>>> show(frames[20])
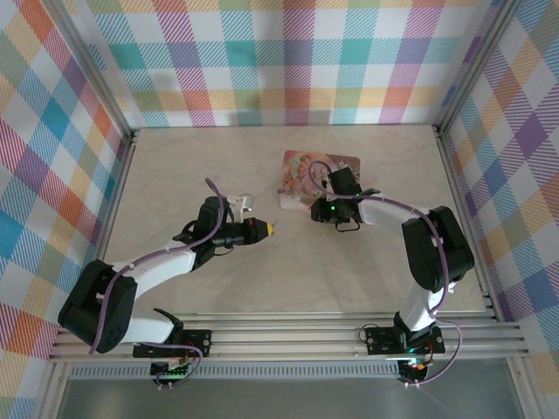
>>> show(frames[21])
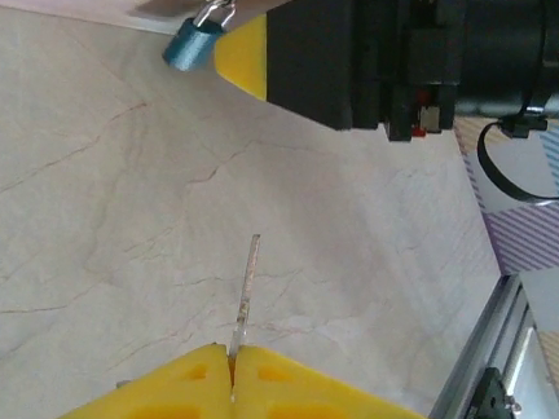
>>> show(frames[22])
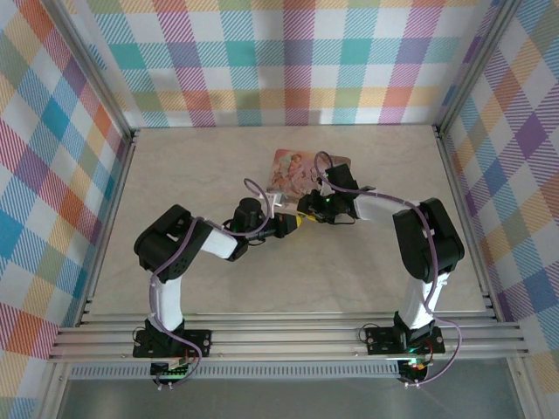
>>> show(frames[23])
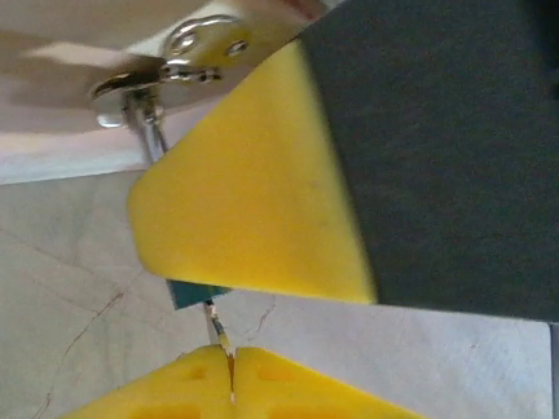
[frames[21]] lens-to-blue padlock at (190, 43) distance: 0.24 m.
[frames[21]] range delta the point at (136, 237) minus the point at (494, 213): -0.49 m.
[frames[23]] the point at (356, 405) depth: 0.07 m.
